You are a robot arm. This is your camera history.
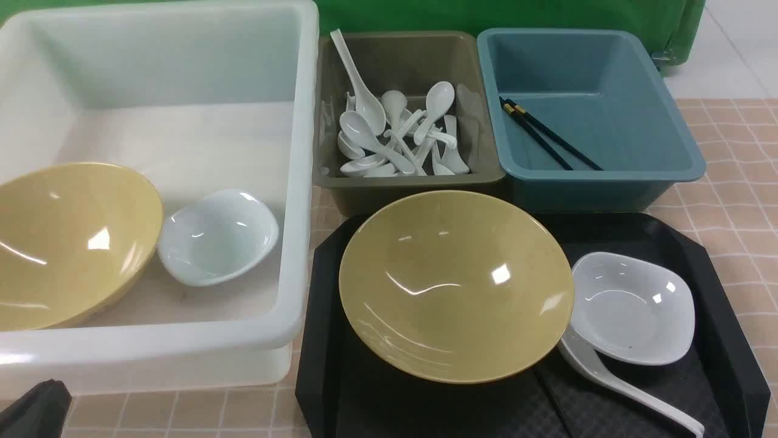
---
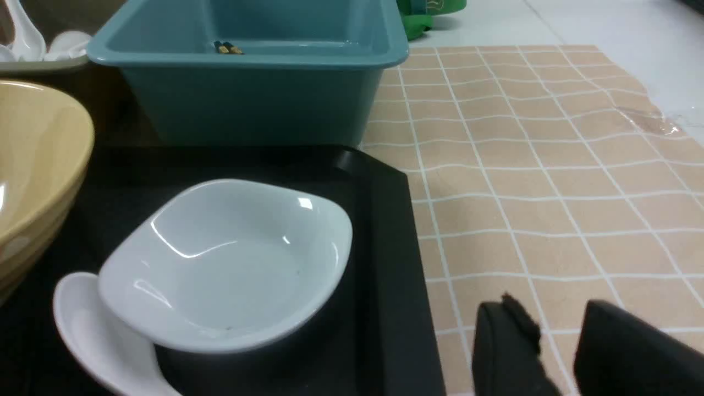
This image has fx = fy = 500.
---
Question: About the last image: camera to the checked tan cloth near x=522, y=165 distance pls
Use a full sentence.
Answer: Looking through the camera, the checked tan cloth near x=522, y=165 is about 38.5 cm away.

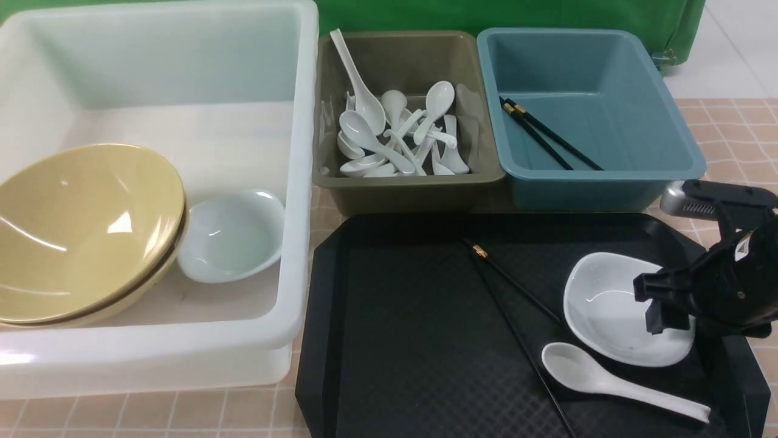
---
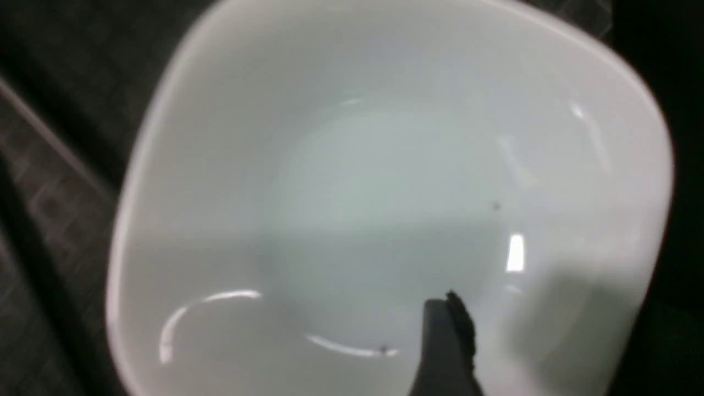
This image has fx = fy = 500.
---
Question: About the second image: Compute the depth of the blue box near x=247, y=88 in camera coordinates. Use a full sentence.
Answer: The camera sees the blue box near x=247, y=88 at a depth of 35.2 cm.

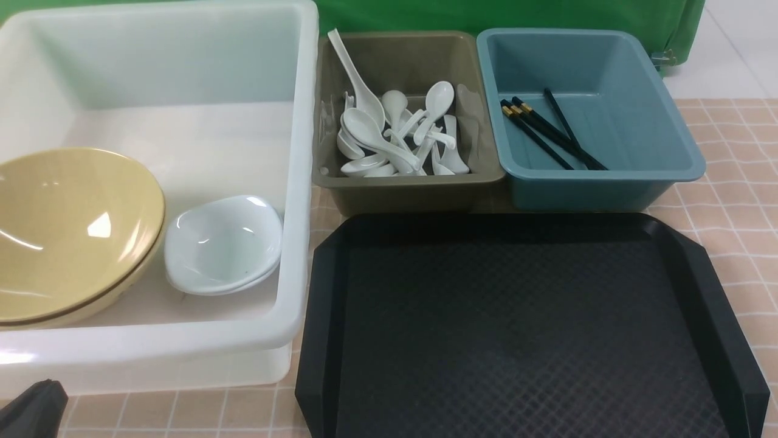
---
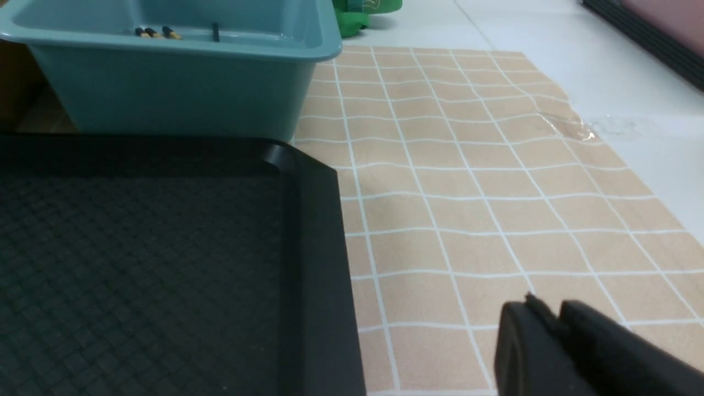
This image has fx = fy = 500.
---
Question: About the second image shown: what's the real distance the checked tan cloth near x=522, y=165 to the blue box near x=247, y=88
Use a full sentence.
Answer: The 3D distance between the checked tan cloth near x=522, y=165 and the blue box near x=247, y=88 comes to 21.3 cm.

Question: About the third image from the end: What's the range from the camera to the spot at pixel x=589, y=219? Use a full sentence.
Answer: The estimated depth of the spot at pixel x=589, y=219 from the camera is 13.3 cm.

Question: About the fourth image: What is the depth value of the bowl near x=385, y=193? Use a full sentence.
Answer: The picture puts the bowl near x=385, y=193 at a depth of 14.5 cm.

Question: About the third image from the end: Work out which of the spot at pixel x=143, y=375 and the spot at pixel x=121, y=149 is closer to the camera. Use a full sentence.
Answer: Of the two, the spot at pixel x=143, y=375 and the spot at pixel x=121, y=149, the one nearest the camera is the spot at pixel x=143, y=375.

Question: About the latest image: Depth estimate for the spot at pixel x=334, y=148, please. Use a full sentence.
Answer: The spot at pixel x=334, y=148 appears at a camera distance of 40.5 cm.

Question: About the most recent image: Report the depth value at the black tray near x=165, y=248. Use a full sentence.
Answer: Seen from the camera, the black tray near x=165, y=248 lies at a depth of 30.4 cm.

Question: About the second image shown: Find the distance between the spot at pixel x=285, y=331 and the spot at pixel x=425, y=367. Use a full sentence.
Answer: The distance of the spot at pixel x=285, y=331 from the spot at pixel x=425, y=367 is about 6.7 cm.

